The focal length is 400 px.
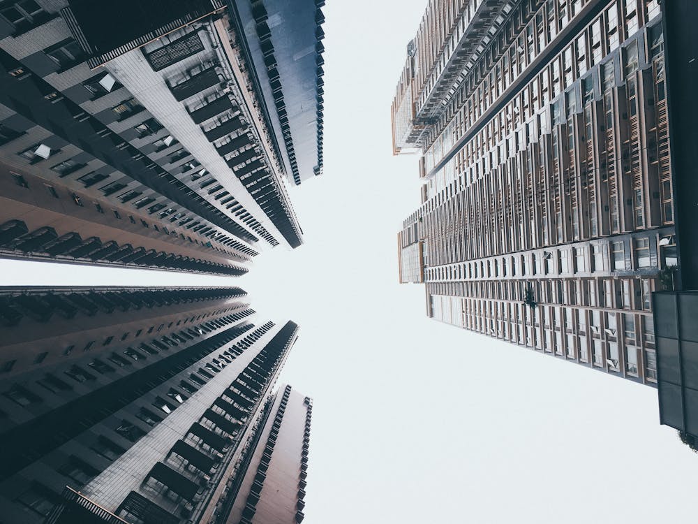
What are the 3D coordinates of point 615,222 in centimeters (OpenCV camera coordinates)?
(2827, -419, 4288)

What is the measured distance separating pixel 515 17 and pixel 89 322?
87.0 meters

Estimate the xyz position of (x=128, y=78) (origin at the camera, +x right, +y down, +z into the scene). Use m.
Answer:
(-15.98, -13.30, 29.31)

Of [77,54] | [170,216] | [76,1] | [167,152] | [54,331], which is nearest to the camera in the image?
[76,1]

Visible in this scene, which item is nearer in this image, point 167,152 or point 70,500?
point 70,500

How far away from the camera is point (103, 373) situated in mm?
40531

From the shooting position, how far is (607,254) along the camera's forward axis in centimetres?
4488

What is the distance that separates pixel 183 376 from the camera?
182 ft

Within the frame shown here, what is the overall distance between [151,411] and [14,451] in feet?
50.6

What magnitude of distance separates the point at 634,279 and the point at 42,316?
56.9 m

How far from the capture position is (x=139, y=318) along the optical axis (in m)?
53.4

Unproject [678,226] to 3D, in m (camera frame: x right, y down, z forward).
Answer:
(18.94, -2.03, 23.25)

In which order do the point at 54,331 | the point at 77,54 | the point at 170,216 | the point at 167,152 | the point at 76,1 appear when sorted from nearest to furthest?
the point at 76,1, the point at 77,54, the point at 54,331, the point at 167,152, the point at 170,216

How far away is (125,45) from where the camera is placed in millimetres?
23406

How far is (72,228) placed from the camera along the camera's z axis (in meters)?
36.1

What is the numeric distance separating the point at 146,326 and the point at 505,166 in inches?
2472

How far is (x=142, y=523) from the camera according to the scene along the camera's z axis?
26.7 meters

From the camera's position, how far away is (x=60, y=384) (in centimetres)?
3416

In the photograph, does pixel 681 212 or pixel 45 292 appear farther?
pixel 45 292

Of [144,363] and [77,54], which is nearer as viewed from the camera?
[77,54]

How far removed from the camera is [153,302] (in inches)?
2613

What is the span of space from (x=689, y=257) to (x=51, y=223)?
147 feet

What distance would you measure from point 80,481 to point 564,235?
54.9m
